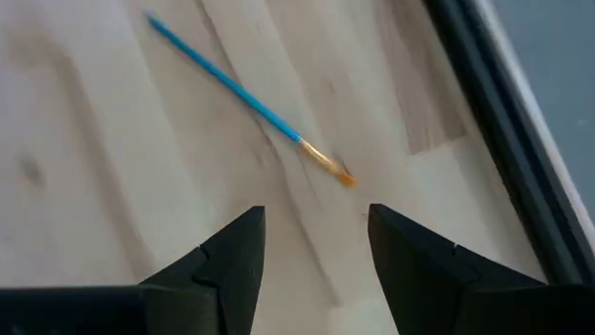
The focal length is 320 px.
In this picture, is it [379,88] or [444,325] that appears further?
[379,88]

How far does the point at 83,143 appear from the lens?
0.679 ft

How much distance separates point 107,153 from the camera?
207 millimetres

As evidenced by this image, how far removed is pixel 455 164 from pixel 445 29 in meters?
0.088

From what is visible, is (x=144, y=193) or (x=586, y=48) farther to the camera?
(x=586, y=48)

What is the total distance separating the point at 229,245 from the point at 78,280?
18.2 cm

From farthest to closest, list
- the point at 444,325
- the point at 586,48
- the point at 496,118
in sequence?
the point at 586,48 → the point at 496,118 → the point at 444,325

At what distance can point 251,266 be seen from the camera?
84 millimetres

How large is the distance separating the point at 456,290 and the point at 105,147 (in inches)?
8.56

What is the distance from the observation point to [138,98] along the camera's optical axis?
0.690 ft

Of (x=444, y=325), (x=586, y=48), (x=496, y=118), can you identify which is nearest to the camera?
(x=444, y=325)

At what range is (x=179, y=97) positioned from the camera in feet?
0.691

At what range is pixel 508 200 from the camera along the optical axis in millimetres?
207

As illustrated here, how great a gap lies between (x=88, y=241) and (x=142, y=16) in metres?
0.153

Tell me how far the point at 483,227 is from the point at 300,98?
0.475 feet

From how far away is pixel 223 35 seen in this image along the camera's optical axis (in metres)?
0.215

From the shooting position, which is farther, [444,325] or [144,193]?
[144,193]

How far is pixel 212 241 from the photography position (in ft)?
0.257

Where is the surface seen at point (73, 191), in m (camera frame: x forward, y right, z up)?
(0.204, -0.146, -0.016)

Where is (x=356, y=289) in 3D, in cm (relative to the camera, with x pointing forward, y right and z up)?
(20.1, 3.7, -7.7)

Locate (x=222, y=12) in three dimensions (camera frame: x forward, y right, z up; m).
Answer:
(0.217, -0.051, 0.106)

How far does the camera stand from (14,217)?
20.2 cm

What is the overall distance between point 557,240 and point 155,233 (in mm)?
245
